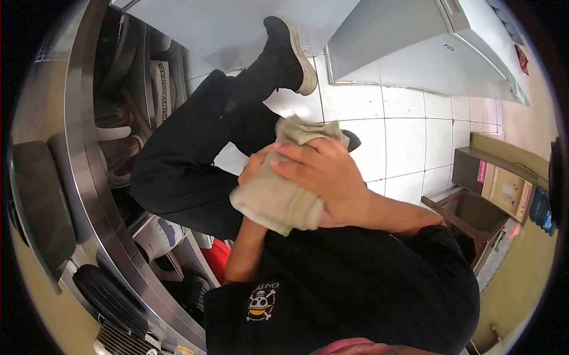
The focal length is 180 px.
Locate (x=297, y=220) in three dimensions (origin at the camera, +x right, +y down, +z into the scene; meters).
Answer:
(0.014, 0.039, 0.187)

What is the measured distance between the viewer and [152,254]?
42.0 centimetres

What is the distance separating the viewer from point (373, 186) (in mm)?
1071

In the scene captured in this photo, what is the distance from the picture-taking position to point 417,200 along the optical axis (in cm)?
113.1

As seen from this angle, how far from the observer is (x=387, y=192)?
1.072m

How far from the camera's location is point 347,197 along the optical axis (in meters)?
0.223

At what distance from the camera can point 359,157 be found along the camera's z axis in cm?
102.8

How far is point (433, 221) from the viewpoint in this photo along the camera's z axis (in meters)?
0.260

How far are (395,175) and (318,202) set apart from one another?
110.1 cm

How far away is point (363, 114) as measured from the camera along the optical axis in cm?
91.8

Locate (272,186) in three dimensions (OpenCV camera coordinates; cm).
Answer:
(-1.3, 0.3, 20.8)

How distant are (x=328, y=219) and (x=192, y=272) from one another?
26.76 inches

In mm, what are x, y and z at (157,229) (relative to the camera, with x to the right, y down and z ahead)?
(-401, 144, 461)

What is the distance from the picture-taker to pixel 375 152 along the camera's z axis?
39.87 inches
